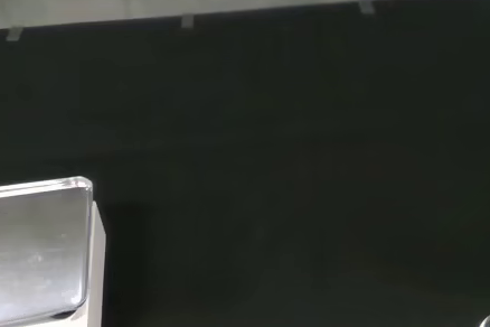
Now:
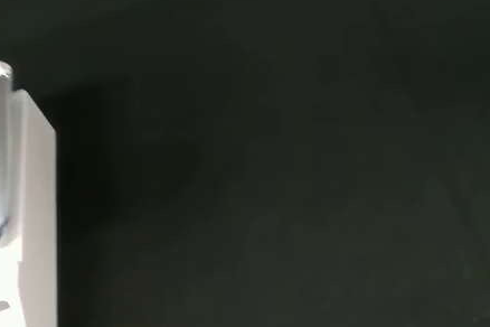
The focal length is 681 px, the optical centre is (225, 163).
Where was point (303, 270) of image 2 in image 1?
out of view
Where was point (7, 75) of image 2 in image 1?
[89, 189]
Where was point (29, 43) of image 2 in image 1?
[88, 158]
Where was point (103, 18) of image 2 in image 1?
[150, 151]
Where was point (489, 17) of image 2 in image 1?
[445, 214]
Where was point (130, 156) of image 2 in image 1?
[164, 265]
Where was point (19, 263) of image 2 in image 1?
out of view
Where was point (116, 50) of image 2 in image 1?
[159, 179]
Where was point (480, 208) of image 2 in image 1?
out of view
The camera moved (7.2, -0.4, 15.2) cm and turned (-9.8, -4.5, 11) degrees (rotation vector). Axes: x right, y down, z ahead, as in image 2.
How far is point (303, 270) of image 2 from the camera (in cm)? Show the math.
In image 1: out of view, so can't triangulate
Depth by eye ≈ 40.8 cm
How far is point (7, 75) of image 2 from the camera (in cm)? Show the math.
In image 1: (89, 189)
Lens distortion: small
Without the rotation = (89, 189) rotated by (9.8, 4.5, -11) degrees = (139, 93)
Shift in x = 139 - 7 = 132 px
Pixels from centre = 139 - 225 = -86 px
Depth = (focal length · move right - pixels from centre · move ahead) / shift = (681 · 7.2 - (-86) · 15.2) / 132 = (4903.2 - (-1307.2)) / 132 = 6210.4 / 132 = 47.0 cm
